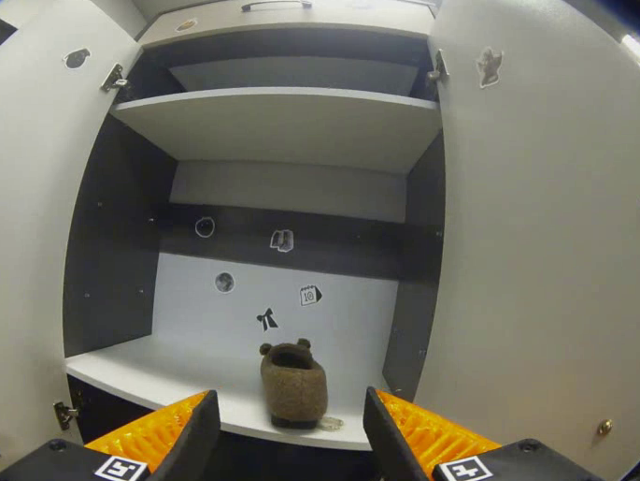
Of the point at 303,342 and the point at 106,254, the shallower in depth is the point at 106,254.
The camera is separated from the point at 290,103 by 0.368 meters.
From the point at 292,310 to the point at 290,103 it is 0.409 meters.
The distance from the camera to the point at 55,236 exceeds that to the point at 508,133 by 0.102 meters.
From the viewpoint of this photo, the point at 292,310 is 0.552 meters away.
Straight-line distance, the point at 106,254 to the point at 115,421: 0.359 meters.
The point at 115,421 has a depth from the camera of 0.353 meters.
